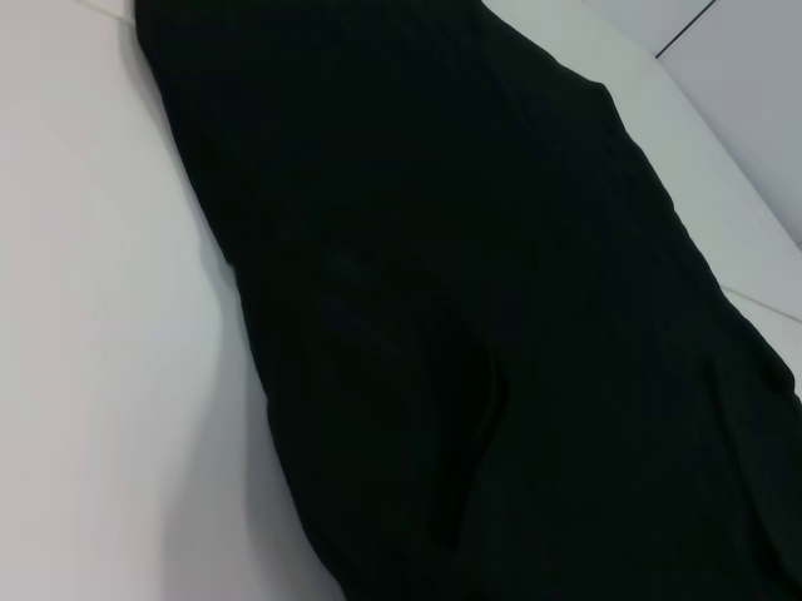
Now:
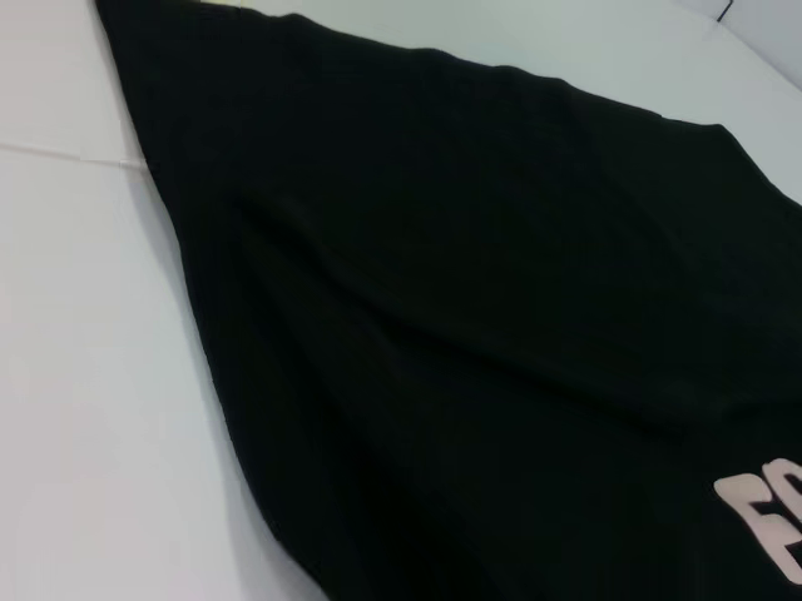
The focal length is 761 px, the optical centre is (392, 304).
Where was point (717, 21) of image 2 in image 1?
[655, 58]
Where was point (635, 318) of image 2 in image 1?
[550, 259]
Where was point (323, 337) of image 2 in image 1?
[325, 204]
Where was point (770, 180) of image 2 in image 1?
[671, 192]
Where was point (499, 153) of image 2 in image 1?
[464, 111]
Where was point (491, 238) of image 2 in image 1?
[451, 173]
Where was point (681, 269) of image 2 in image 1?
[589, 236]
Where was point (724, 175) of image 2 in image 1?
[636, 178]
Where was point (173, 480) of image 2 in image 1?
[216, 268]
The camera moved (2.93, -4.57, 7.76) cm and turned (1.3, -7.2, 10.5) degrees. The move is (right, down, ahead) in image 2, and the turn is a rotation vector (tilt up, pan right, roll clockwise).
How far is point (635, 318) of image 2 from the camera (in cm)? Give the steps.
Same point in image 1: (550, 259)
Lens distortion: small
Corrected for the turn = (550, 259) rotated by (-1.3, 7.2, -10.5) degrees = (642, 237)
Shift in y = 237 - 318 = -81 px
Pixels from centre = 237 - 304 = -67 px
Depth = (focal length * move down - pixels from centre * move ahead) / shift = (761 * (-4.57) - (-67) * 7.76) / (-81) = (-3477.77 - (-519.92)) / (-81) = -2957.85 / (-81) = 36.5 cm
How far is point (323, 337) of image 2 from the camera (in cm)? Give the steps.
Same point in image 1: (325, 204)
Lens distortion: small
Corrected for the turn = (325, 204) rotated by (-1.3, 7.2, -10.5) degrees = (405, 227)
Shift in y = 227 - 337 = -110 px
Pixels from centre = 227 - 304 = -77 px
Depth = (focal length * move down - pixels from centre * move ahead) / shift = (761 * (-4.57) - (-77) * 7.76) / (-110) = (-3477.77 - (-597.52)) / (-110) = -2880.25 / (-110) = 26.2 cm
